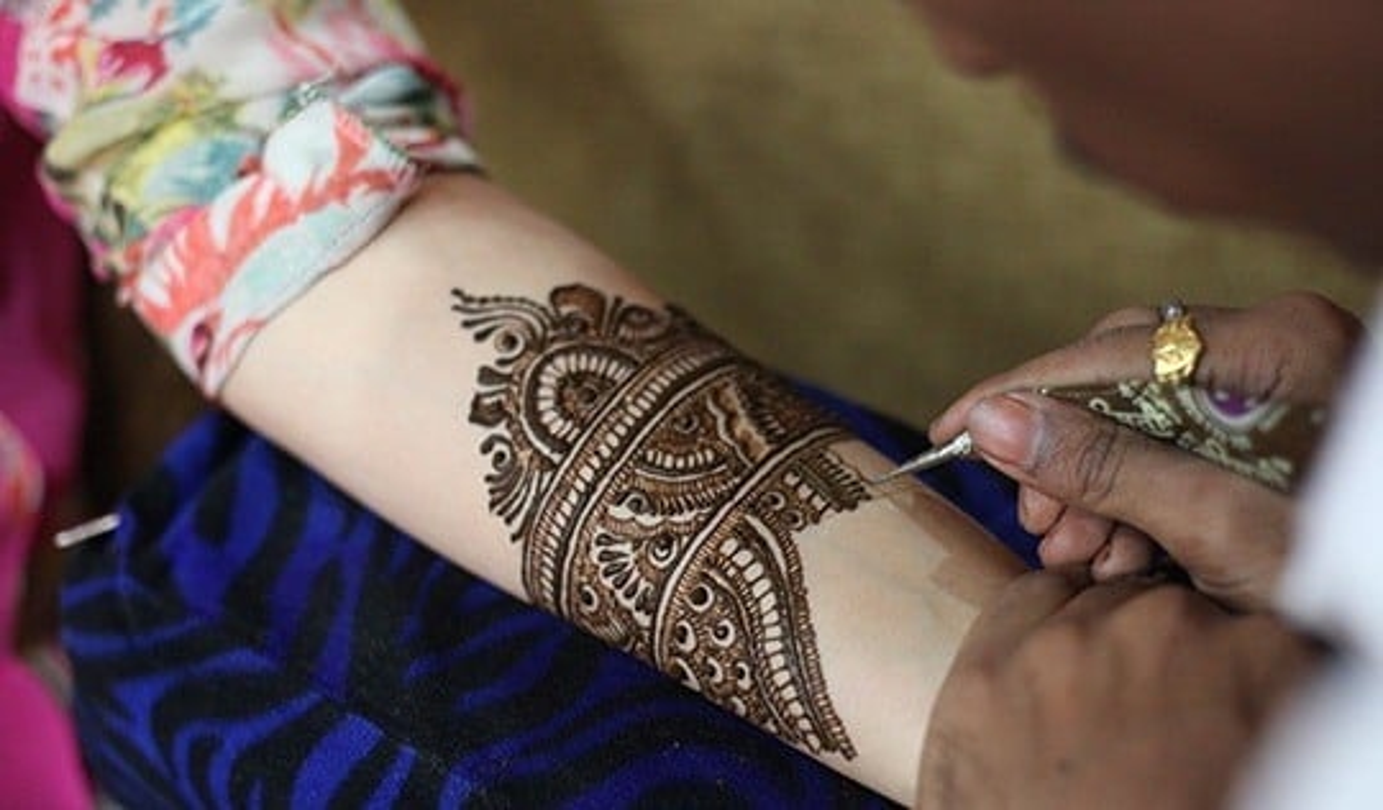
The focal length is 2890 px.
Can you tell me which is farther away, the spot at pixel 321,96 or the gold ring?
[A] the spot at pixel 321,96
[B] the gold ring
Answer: A
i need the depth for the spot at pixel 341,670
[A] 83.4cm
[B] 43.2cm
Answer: A
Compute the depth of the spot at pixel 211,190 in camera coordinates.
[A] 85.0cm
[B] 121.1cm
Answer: A
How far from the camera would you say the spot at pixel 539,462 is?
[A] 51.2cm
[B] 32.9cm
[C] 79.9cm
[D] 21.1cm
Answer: C
